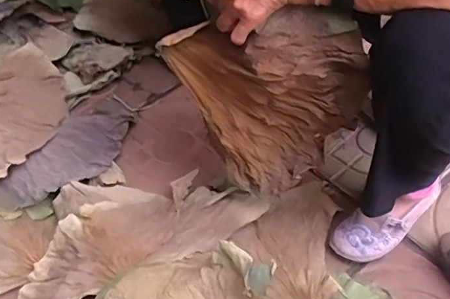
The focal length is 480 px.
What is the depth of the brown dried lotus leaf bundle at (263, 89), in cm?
66.0
